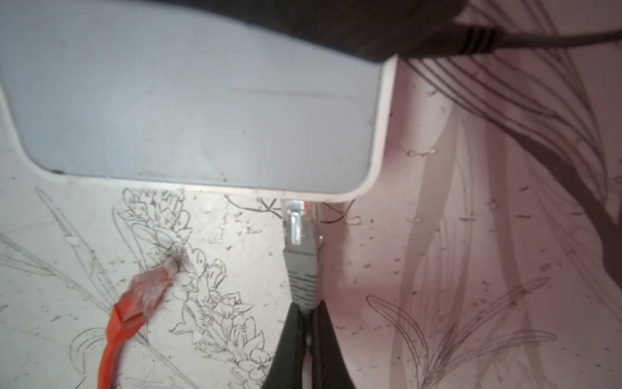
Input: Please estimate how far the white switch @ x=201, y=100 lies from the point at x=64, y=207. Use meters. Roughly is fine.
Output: about 0.09 m
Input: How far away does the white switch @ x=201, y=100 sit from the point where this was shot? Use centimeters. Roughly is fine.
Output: about 5 cm
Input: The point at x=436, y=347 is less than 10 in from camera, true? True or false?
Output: true
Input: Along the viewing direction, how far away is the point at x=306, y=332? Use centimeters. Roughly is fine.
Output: about 8 cm
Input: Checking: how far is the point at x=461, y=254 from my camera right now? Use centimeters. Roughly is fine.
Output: about 9 cm
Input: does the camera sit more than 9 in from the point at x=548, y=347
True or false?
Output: false
